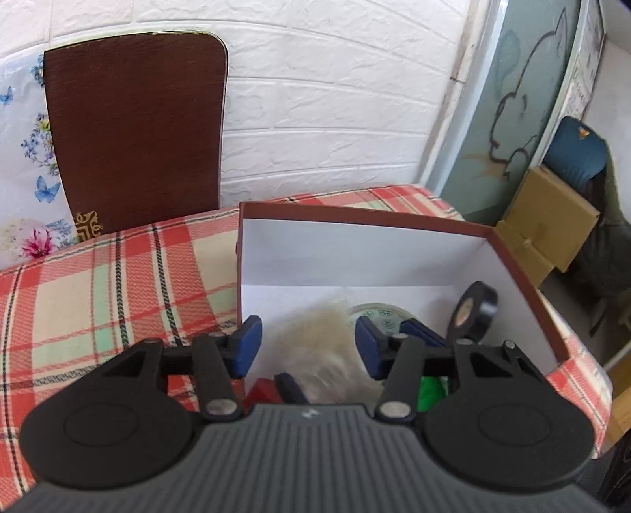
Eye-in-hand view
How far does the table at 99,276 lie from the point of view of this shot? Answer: Its depth is about 0.245 meters.
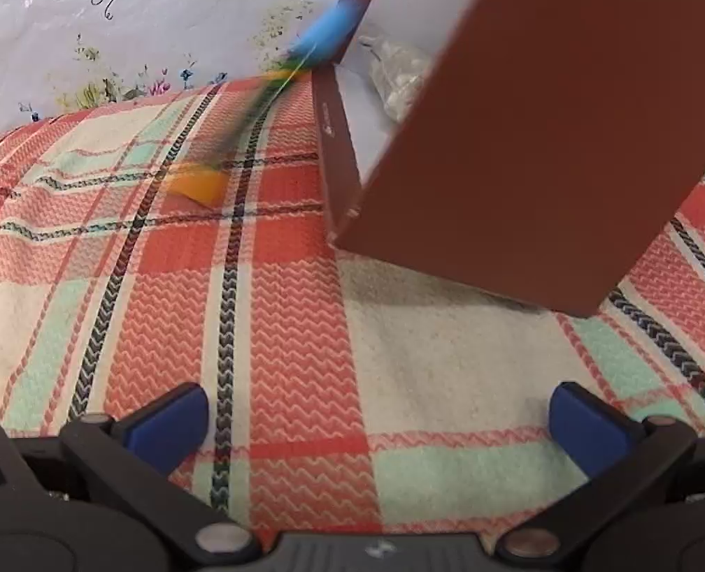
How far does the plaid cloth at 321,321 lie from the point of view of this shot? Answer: Its depth is about 0.165 meters.
